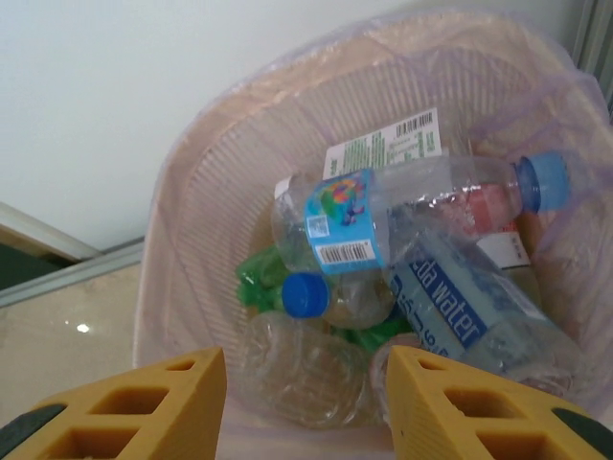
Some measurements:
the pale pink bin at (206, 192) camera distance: 11.2 in
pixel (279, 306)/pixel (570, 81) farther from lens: pixel (279, 306)
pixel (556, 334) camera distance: 6.9 in
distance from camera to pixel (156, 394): 2.8 in
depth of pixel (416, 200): 8.2 in
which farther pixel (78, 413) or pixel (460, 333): pixel (460, 333)
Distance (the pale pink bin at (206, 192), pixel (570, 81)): 9.0 in
